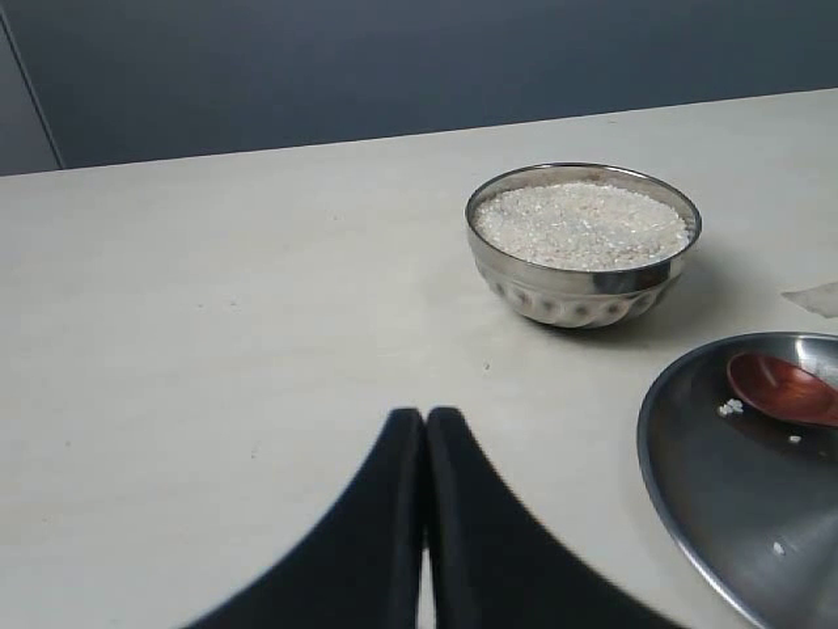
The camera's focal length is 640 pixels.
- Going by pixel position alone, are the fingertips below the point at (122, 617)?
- no
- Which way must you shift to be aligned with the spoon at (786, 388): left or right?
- right
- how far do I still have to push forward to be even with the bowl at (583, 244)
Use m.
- 0.256 m
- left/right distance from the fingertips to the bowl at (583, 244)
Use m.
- 0.094 m to the right
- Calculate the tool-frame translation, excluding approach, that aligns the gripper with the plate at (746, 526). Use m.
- 0.143 m to the right, then 0.128 m down
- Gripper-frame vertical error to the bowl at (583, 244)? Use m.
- 0.037 m down
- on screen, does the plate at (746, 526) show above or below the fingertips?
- below
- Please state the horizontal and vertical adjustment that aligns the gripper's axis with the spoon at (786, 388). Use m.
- 0.191 m to the right, then 0.098 m down
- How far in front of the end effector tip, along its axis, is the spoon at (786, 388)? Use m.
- 0.199 m
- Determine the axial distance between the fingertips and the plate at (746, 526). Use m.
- 0.130 m
